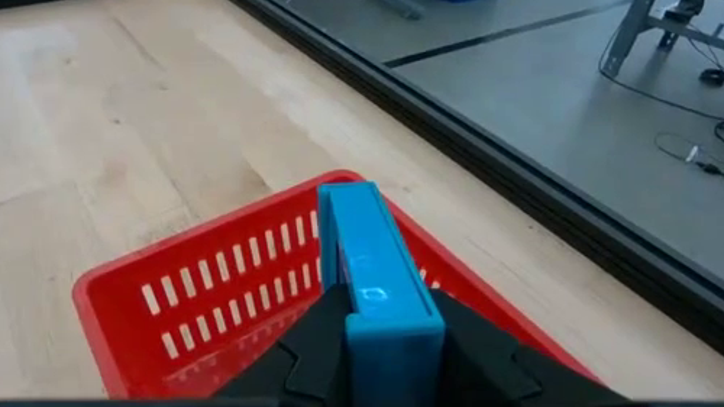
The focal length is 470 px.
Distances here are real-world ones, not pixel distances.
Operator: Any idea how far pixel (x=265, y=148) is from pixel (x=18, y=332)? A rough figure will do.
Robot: 17 cm
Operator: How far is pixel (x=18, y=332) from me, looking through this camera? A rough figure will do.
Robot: 19 cm
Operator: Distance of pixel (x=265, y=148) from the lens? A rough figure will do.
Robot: 30 cm
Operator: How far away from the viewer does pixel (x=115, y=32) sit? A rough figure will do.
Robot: 42 cm
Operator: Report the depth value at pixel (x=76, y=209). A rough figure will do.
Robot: 25 cm
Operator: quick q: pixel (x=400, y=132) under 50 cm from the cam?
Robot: Yes
